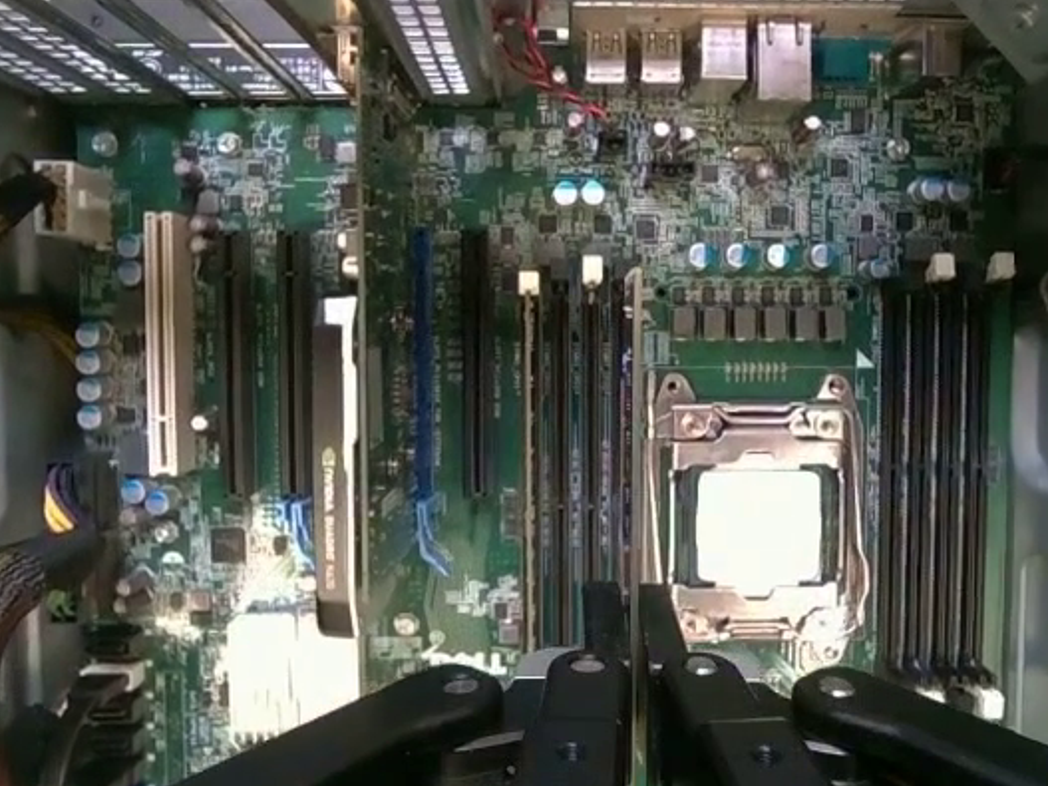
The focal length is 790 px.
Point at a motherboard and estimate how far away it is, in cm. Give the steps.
Pixel: (430, 369)
Edge pixels: (86, 437), (1007, 381)
Apparent span = √((1007 - 86)² + (437 - 381)²) = 923 px
Physical span ≈ 31.9 cm
Depth = focal length × physical span / apparent span = 790 × 31.9 / 923 = 27.3 cm
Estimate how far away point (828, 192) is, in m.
0.269
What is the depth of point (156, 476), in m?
0.264
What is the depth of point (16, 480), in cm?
24.3
